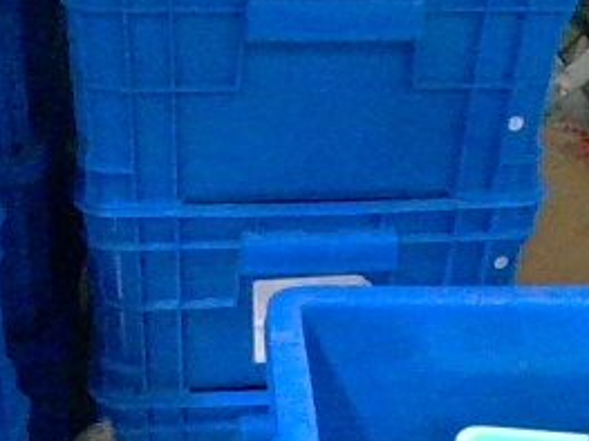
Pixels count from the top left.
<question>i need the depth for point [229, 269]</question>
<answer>Around 59.9 cm.</answer>
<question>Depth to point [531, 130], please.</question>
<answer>Somewhere near 60.2 cm.</answer>
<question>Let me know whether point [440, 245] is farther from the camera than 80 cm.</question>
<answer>No</answer>
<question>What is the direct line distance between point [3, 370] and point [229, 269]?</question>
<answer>roughly 16.0 cm</answer>
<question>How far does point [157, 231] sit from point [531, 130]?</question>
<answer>That's roughly 25.2 cm.</answer>
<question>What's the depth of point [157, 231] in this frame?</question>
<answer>Estimated at 57.9 cm.</answer>
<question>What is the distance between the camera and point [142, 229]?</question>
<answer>Roughly 57.6 cm from the viewpoint.</answer>
